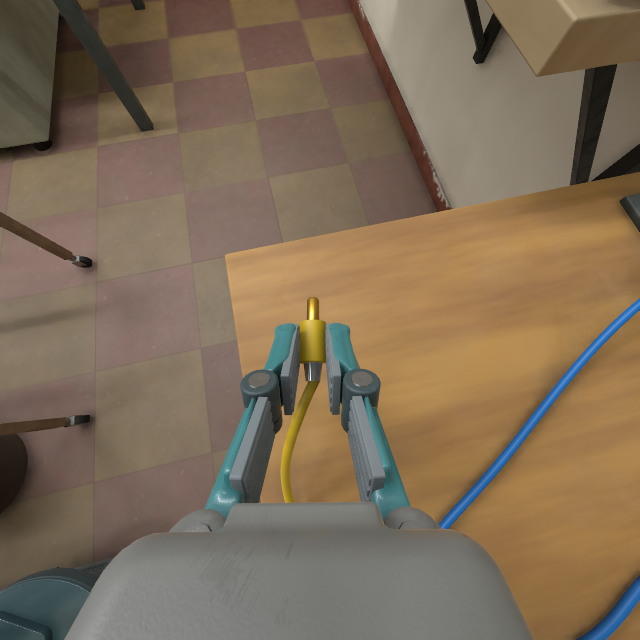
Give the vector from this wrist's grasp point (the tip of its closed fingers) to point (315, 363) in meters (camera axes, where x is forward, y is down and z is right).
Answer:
(0.006, 0.005, 0.001)

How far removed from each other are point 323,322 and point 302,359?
0.025m

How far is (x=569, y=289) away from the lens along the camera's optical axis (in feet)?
0.767

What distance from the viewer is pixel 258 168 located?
1185mm

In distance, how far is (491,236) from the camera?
249 millimetres

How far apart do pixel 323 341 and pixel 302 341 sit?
0.039 ft

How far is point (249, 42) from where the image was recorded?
143.1 cm

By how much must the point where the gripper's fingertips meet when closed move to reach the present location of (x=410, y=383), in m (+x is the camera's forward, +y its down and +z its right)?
(0.075, 0.033, 0.079)

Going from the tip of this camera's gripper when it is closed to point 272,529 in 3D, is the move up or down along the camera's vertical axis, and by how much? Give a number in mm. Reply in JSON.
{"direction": "down", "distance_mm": 22}

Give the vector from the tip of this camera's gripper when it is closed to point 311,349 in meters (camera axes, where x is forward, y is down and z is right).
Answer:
(0.005, -0.003, -0.001)

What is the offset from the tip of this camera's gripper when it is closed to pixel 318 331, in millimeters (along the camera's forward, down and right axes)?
(9, -13, 3)

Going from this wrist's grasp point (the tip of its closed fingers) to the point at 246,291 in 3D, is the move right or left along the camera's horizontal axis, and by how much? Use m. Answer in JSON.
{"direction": "left", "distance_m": 0.063}

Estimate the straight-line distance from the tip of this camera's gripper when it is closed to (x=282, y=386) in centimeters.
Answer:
3.2

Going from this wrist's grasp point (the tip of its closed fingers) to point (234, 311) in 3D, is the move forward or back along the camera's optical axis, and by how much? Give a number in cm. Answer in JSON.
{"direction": "forward", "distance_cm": 9.1}

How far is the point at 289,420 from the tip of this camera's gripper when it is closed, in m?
0.092

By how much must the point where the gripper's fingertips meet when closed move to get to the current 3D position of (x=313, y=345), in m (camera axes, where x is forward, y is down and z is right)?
(0.006, -0.005, 0.000)

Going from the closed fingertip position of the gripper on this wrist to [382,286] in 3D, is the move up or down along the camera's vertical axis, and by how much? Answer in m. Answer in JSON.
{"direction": "up", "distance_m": 0.050}

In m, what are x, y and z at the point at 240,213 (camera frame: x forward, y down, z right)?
(1.116, -0.471, -0.351)

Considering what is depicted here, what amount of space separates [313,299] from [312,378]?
47 mm

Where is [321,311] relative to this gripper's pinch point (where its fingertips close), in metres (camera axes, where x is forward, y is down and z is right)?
(0.091, -0.027, 0.005)
